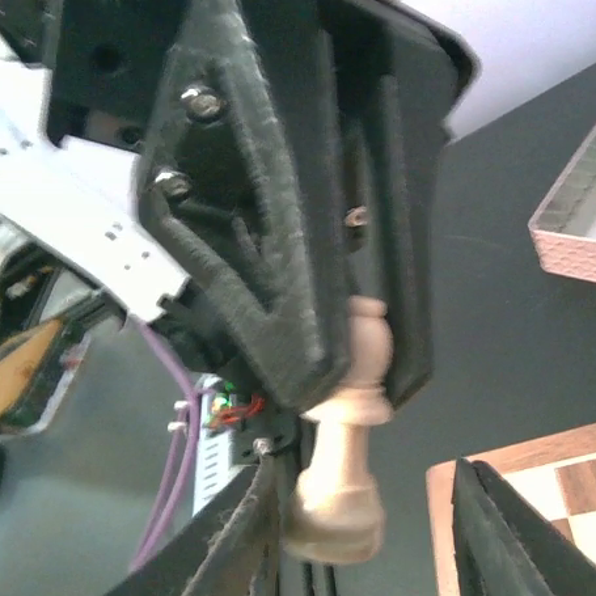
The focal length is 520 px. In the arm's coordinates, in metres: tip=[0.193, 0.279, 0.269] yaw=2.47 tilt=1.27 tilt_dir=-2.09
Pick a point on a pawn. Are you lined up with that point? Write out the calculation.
Pawn: at (334, 521)
Going straight down, the gripper lands at: (365, 489)
Gap right in the image ~ 0.001 m
Gap up in the image ~ -0.011 m
Image right, in the arm's axes = (cos(yaw), sin(yaw)) = (cos(2.47), sin(2.47)) = (-0.783, 0.622)
Image up, in the arm's axes = (-sin(yaw), cos(yaw)) = (-0.622, -0.783)
Move = gap right * image right + gap up * image up = 0.001 * (-0.783, 0.622) + (-0.011) * (-0.622, -0.783) = (0.006, 0.009) m
Goal = tip + move = (0.193, 0.279) + (0.006, 0.009) = (0.199, 0.288) m
Distance to move = sqrt(0.006**2 + 0.009**2) = 0.011 m
Lined up (within 0.02 m)? 0.011 < 0.02, so yes
